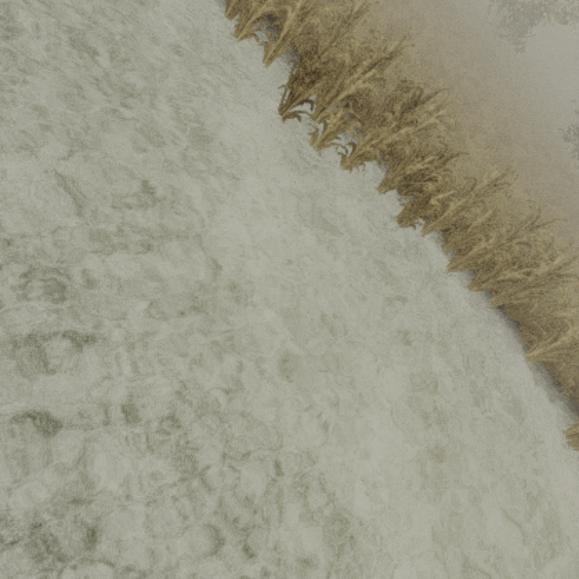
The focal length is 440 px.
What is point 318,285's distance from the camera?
6.63 m

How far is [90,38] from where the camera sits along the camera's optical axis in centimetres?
585

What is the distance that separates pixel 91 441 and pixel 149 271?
1819 millimetres

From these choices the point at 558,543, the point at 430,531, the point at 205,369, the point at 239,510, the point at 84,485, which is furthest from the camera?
the point at 558,543

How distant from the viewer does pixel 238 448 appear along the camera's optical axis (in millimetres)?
4749

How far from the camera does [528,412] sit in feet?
28.0

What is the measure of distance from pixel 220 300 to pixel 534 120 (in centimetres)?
2604

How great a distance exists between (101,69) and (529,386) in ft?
30.9

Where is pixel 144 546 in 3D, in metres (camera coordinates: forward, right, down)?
(3.86, -1.18, 2.08)

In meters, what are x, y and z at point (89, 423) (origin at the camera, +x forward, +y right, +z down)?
(3.98, -1.70, 1.13)

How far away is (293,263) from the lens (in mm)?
6515

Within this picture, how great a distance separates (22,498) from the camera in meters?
3.49

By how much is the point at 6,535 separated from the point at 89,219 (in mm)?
2854

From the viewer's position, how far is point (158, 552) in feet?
12.8

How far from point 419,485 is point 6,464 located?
488 centimetres

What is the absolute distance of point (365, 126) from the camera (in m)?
9.38

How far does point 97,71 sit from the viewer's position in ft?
18.7

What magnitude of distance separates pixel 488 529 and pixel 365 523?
2.47 m

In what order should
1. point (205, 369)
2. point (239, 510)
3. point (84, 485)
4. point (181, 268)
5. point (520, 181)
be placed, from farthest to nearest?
1. point (520, 181)
2. point (181, 268)
3. point (205, 369)
4. point (239, 510)
5. point (84, 485)

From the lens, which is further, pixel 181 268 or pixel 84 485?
pixel 181 268

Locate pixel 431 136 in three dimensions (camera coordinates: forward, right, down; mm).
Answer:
(10345, 3479, -3756)

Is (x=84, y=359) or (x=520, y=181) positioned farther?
(x=520, y=181)

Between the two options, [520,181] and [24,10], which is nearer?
[24,10]
